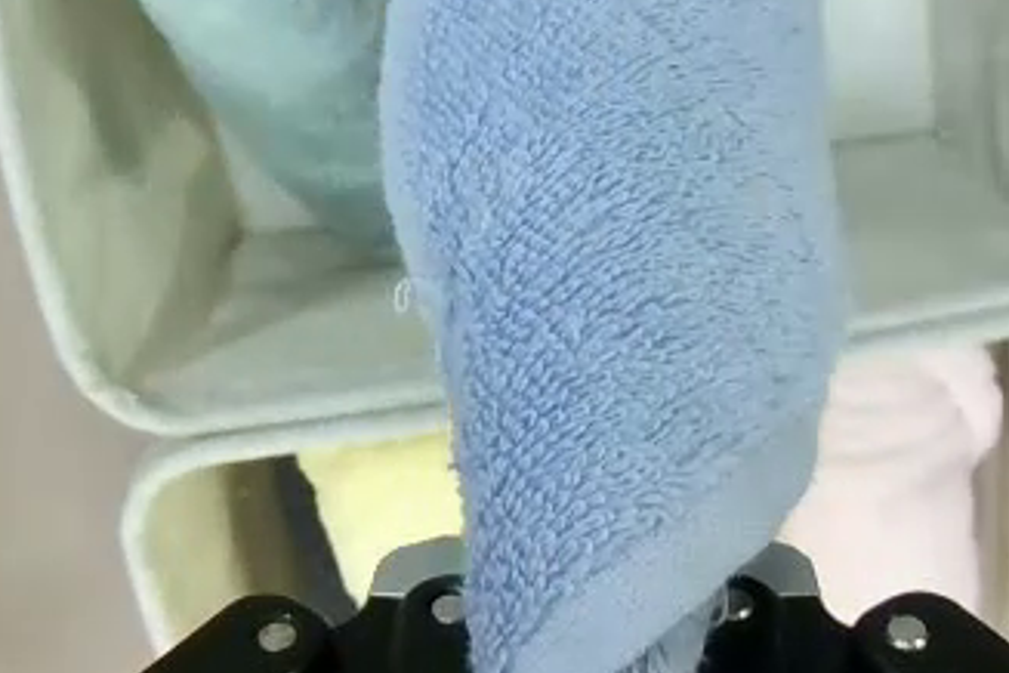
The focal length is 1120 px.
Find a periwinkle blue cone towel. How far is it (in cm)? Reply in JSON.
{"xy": [603, 91], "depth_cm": 11.1}
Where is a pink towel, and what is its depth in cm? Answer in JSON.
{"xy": [884, 523], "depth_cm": 35.0}
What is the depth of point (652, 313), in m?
0.101
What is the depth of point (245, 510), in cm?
33.8
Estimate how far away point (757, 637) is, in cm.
9.7
